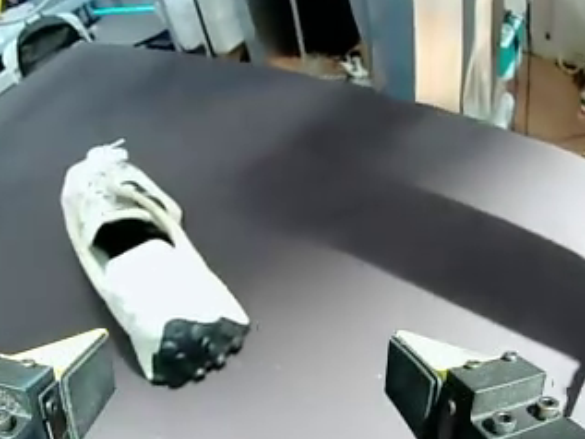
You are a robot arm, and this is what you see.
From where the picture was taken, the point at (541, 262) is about 29.2 centimetres away.
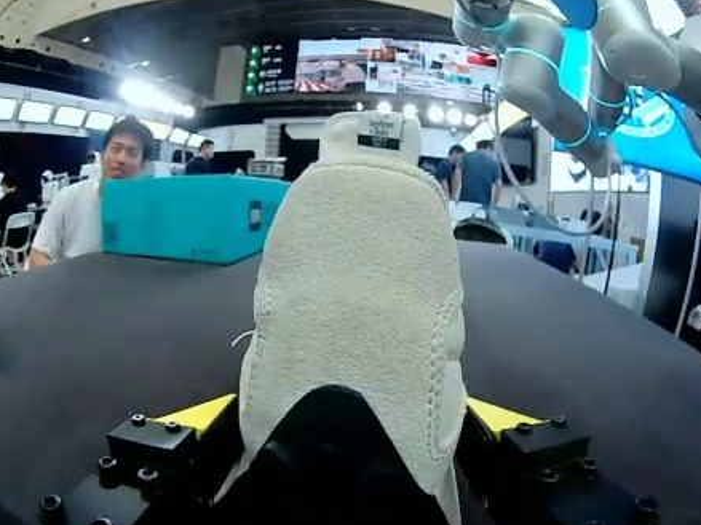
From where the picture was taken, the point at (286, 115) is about 576.5 centimetres away.
